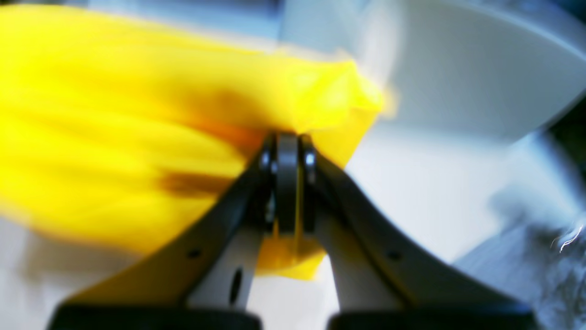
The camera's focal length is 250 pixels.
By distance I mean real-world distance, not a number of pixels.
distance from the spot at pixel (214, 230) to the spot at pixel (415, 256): 5.0 cm
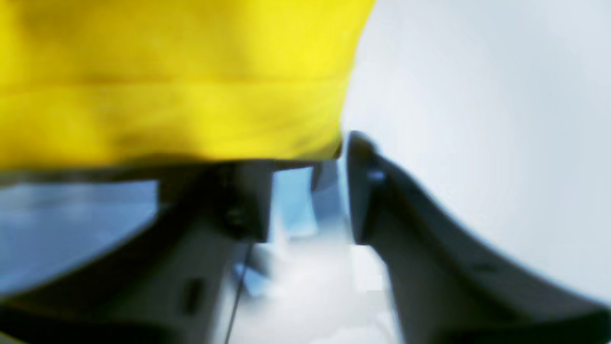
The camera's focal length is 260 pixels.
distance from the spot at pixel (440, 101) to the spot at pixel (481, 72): 3.2 cm
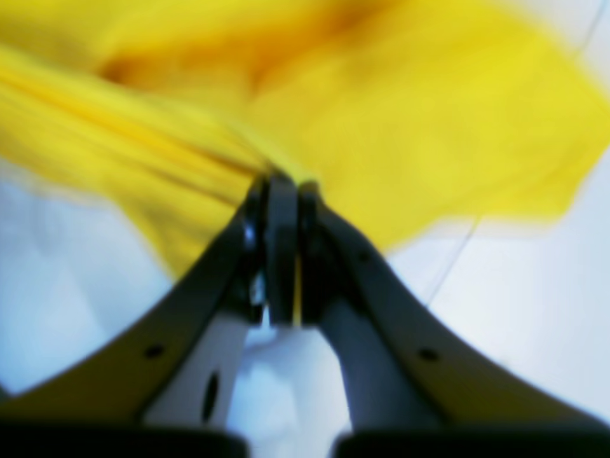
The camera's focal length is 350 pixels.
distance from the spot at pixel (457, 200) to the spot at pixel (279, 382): 15.6 cm
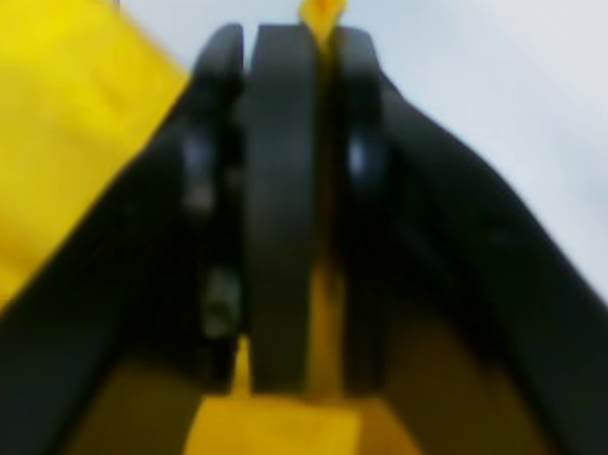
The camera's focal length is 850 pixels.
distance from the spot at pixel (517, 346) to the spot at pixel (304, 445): 13.4 cm
